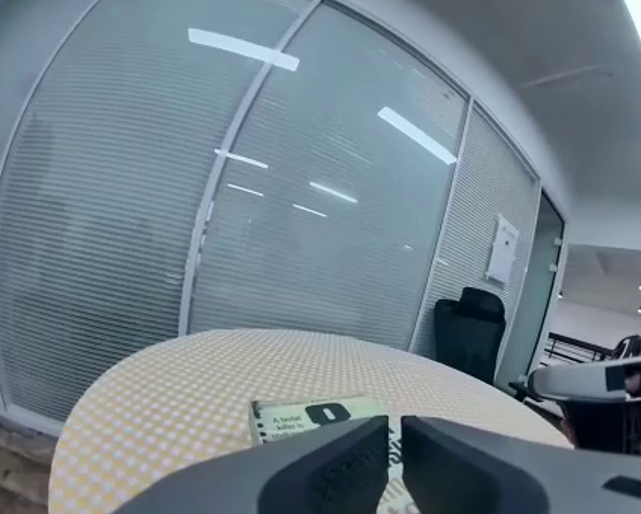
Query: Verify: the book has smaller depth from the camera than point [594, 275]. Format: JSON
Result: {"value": true}
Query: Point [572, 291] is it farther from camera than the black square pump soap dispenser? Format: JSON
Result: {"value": null}
